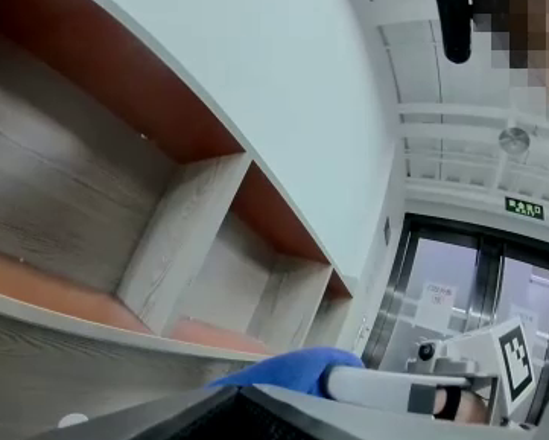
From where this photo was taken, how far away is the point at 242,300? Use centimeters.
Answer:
The distance from the camera to the point at 242,300 is 45.4cm.
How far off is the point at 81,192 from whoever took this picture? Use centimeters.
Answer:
The depth at the point at 81,192 is 21.7cm.
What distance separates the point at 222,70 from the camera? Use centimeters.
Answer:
Judging by eye, the point at 222,70 is 38.2cm from the camera.
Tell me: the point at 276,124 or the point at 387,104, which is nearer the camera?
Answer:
In the depth comparison of the point at 276,124 and the point at 387,104, the closer one is the point at 276,124.
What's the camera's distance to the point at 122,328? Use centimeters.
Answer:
Looking through the camera, the point at 122,328 is about 14.4cm away.
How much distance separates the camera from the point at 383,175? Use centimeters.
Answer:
The estimated depth of the point at 383,175 from the camera is 136.4cm.
